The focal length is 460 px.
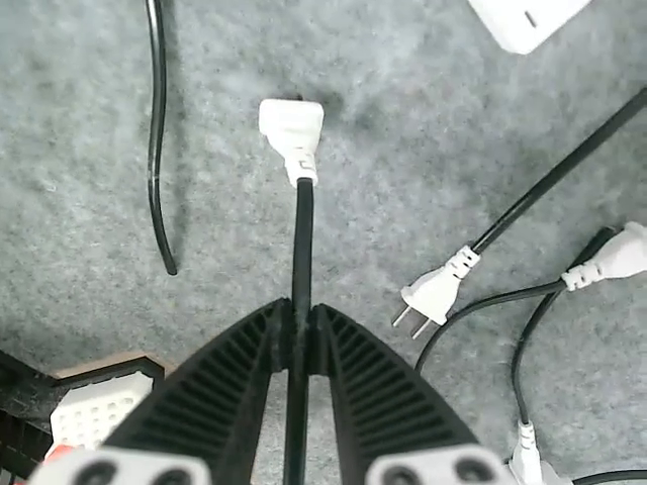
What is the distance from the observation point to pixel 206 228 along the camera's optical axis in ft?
0.729

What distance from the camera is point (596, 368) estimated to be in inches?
10.15

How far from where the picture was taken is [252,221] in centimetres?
22.0

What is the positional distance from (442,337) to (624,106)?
0.137m

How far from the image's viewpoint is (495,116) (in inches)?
7.74

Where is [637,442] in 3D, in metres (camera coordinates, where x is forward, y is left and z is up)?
(0.286, -0.200, -0.128)

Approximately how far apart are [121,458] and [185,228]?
0.158 m

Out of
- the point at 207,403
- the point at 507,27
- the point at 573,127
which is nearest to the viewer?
the point at 207,403

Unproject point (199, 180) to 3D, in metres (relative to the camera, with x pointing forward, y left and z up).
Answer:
(0.211, 0.054, 0.026)

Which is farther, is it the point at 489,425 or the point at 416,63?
the point at 489,425

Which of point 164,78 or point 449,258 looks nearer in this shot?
point 164,78

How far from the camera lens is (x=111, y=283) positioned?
0.237 m

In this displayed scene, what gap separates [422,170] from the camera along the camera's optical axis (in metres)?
0.207

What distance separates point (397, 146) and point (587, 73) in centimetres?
8.1

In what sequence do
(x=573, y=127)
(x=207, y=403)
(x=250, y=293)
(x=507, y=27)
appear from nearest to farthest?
(x=207, y=403)
(x=507, y=27)
(x=573, y=127)
(x=250, y=293)

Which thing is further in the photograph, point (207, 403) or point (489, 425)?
point (489, 425)

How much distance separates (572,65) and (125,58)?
182 mm

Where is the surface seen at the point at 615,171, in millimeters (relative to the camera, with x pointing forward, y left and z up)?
(206, -133, 30)

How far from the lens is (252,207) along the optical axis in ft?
0.711

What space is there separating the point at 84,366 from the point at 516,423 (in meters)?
0.256

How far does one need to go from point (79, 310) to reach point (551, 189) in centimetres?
24.4

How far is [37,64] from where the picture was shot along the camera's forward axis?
0.625 feet

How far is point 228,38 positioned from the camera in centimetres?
18.5
